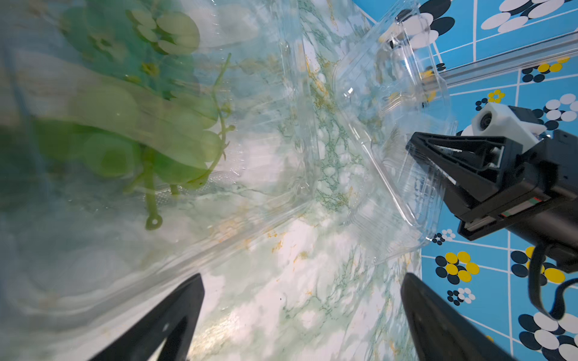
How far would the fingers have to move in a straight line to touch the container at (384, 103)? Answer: approx 39.1 centimeters
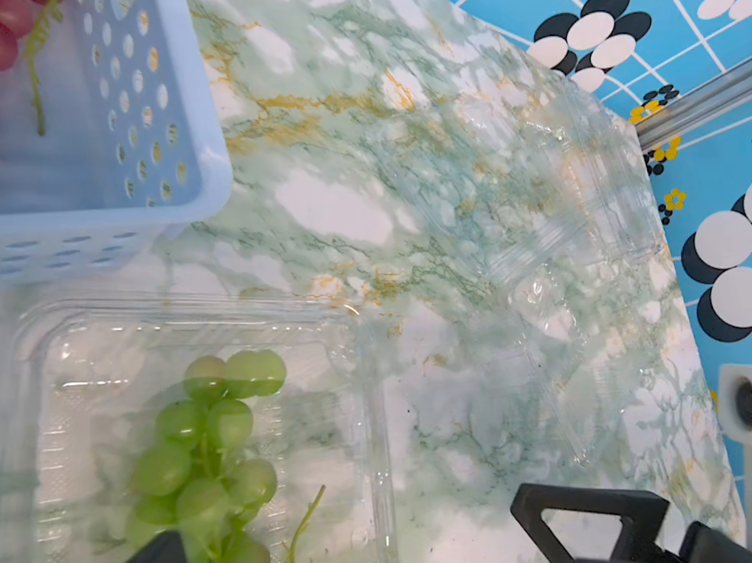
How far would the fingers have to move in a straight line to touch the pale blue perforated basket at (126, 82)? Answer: approx 21.2 centimeters
